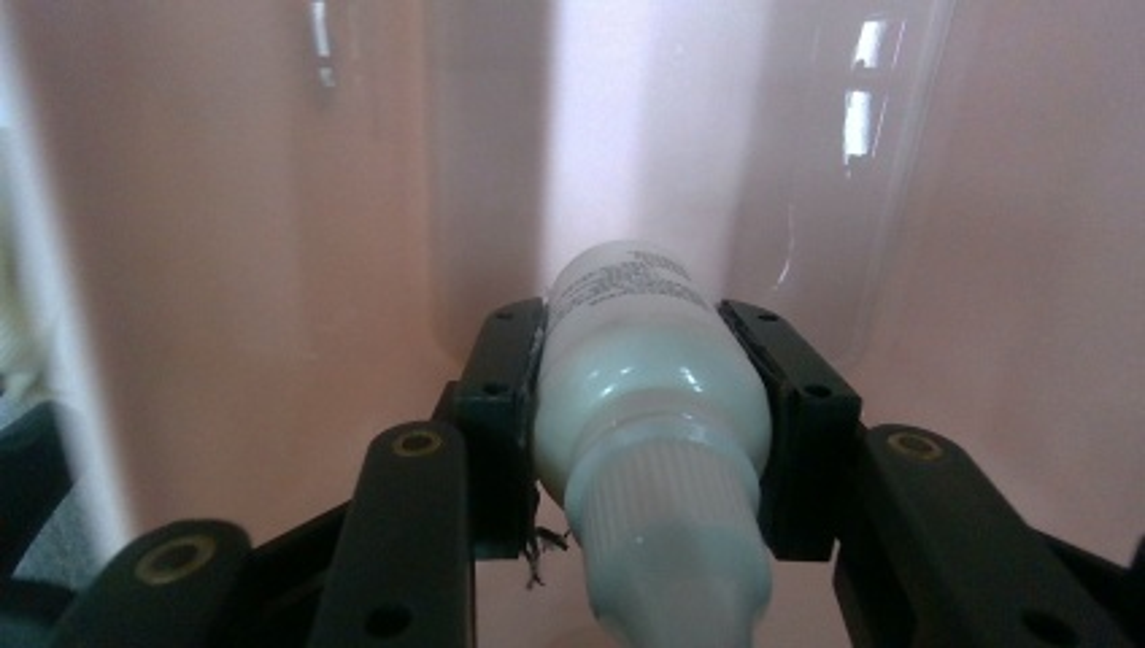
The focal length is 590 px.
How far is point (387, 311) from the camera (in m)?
0.188
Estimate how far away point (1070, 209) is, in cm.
17.3
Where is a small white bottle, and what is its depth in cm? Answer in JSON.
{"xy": [654, 422], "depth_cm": 6.8}
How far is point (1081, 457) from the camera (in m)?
0.207
